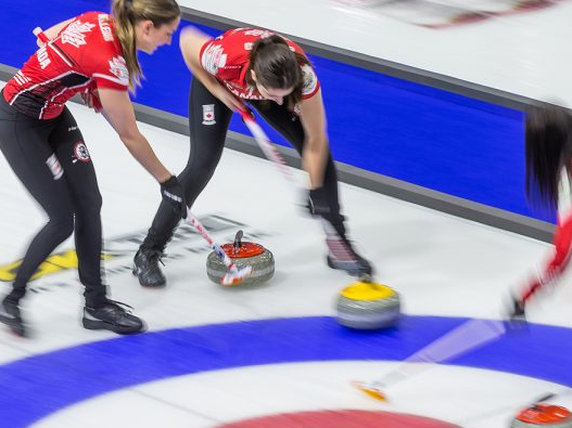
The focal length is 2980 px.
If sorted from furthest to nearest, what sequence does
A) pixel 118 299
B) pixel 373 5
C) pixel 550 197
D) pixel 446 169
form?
pixel 373 5
pixel 446 169
pixel 118 299
pixel 550 197

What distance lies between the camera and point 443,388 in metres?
10.8

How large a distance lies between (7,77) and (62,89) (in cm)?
704

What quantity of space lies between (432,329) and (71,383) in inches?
68.0

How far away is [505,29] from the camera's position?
18.8 m

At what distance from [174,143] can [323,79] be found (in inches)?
37.7

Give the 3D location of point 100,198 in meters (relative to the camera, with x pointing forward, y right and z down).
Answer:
(11.21, -0.70, -0.06)

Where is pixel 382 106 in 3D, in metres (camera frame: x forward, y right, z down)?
(15.91, 0.52, -0.57)

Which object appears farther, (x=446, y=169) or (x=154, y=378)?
(x=446, y=169)

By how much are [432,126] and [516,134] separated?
61 centimetres

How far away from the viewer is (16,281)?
11.3 meters

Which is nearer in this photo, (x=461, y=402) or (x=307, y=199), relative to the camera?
(x=461, y=402)

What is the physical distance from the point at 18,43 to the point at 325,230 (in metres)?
6.15

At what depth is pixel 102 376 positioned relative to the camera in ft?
35.5

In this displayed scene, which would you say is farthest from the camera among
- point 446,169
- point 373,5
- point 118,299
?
point 373,5

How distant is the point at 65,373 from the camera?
1085 centimetres

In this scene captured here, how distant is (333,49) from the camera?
658 inches

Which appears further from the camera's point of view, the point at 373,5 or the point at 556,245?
the point at 373,5

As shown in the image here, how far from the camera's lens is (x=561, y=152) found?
9.50 meters

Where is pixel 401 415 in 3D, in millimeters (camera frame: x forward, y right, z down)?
(10285, 397, 696)

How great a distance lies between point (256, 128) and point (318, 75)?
4.13m

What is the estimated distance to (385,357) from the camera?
1125 centimetres

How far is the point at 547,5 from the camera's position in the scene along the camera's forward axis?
19892 millimetres
